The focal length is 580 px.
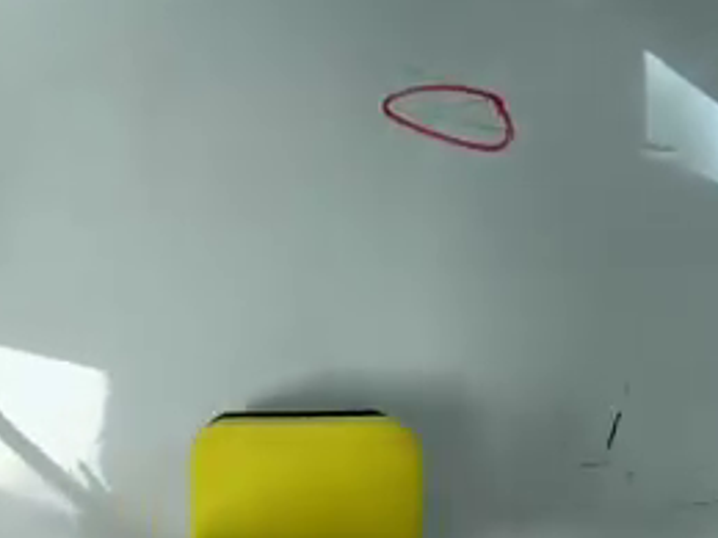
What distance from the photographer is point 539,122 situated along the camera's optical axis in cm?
16.9

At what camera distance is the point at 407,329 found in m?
0.157

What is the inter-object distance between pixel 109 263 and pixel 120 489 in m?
0.064

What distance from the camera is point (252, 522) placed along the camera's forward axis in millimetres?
102

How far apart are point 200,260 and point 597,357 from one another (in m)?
0.117

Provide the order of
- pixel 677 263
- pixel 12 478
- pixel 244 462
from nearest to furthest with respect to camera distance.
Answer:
1. pixel 244 462
2. pixel 12 478
3. pixel 677 263

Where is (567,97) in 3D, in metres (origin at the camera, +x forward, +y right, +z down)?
(0.171, 0.066, -0.055)

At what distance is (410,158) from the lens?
0.164 meters

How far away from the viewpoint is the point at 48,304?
15.0cm

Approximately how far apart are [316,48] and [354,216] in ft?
0.176

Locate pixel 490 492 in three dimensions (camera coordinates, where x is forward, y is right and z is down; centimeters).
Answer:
(15.3, 3.8, 6.2)

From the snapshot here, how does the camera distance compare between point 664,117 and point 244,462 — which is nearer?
point 244,462

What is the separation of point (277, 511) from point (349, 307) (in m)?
0.066

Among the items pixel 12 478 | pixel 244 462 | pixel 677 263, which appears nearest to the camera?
pixel 244 462

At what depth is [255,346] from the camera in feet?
0.503

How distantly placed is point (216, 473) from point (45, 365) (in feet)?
0.254

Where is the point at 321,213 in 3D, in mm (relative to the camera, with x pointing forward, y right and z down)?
(160, -10, -15)

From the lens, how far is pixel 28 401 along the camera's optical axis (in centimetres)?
14.6

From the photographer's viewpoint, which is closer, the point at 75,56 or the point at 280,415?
the point at 280,415

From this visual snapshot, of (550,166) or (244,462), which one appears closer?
(244,462)

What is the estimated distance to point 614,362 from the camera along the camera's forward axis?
0.528 ft

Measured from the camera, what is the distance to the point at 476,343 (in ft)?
0.519

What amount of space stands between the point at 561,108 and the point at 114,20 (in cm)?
14.3
